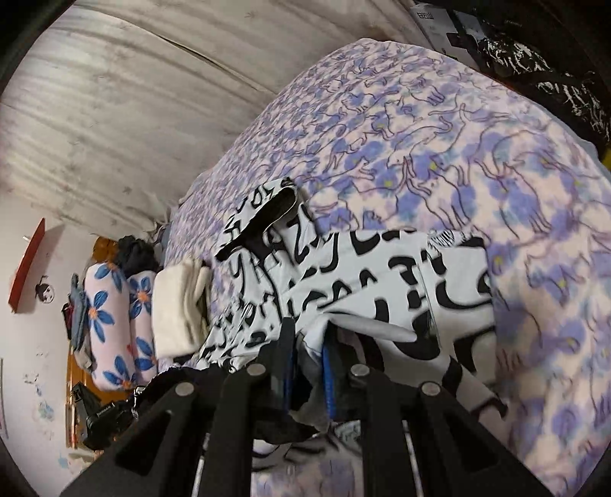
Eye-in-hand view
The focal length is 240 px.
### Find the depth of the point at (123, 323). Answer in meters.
0.809

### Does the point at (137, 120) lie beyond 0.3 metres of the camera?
yes

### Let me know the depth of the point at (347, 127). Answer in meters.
0.458

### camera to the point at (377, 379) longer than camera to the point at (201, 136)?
no

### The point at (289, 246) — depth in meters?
0.454

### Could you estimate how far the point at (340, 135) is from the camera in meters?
0.466

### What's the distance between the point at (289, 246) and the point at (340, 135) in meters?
0.277

